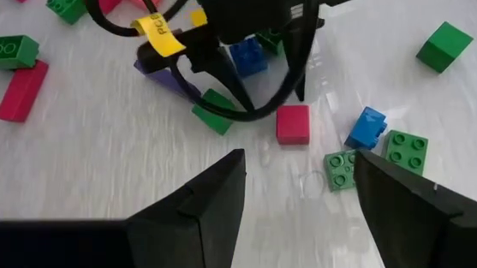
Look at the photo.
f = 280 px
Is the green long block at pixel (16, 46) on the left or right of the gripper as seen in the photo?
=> left
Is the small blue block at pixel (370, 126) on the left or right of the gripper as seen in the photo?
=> right
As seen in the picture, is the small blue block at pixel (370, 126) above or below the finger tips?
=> above
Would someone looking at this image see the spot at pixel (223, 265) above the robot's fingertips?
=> no
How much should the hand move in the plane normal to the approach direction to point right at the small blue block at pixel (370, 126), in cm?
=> 7.5 centimeters to the right, 3.4 centimeters down
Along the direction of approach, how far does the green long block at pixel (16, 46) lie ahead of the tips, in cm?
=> about 22.9 centimeters
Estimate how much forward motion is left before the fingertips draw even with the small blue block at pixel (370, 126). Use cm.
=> about 12.6 centimeters
